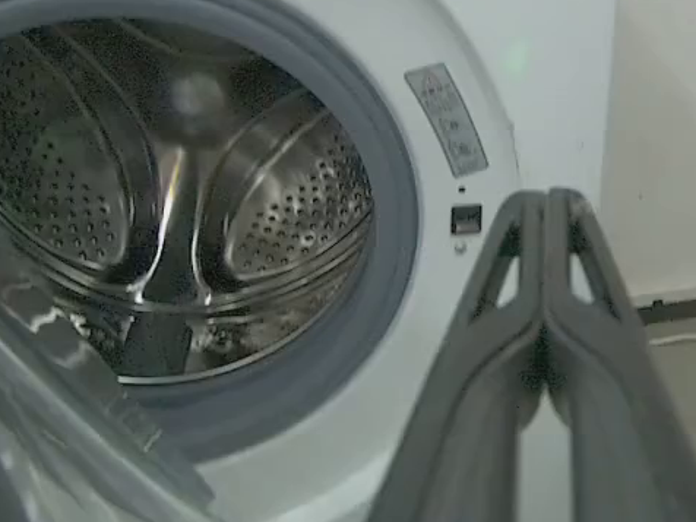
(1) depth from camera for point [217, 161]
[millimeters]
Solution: The distance from the camera to point [217, 161] is 804 millimeters.
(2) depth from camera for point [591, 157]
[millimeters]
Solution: The distance from the camera to point [591, 157] is 467 millimeters.
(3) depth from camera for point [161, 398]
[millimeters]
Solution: The distance from the camera to point [161, 398] is 571 millimeters.
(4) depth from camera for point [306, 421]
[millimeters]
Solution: The distance from the camera to point [306, 421] is 559 millimeters.
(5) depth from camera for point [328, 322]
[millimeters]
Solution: The distance from the camera to point [328, 322] is 550 millimeters.
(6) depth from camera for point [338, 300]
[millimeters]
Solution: The distance from the camera to point [338, 300] is 541 millimeters.
